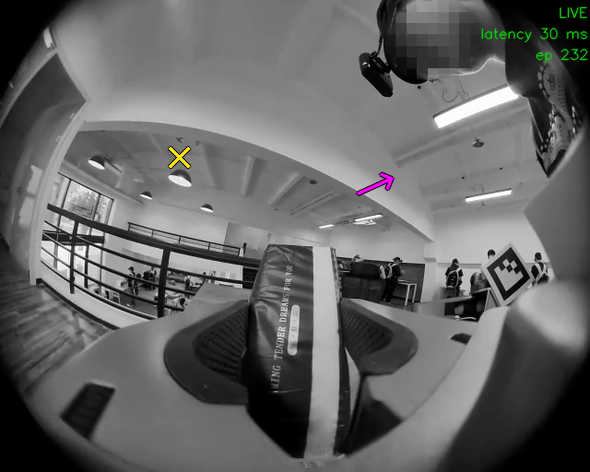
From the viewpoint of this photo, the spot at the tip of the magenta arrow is 2.34 metres away.
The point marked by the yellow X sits 3.47 metres from the camera.
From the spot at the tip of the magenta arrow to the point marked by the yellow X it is 6.02 metres.
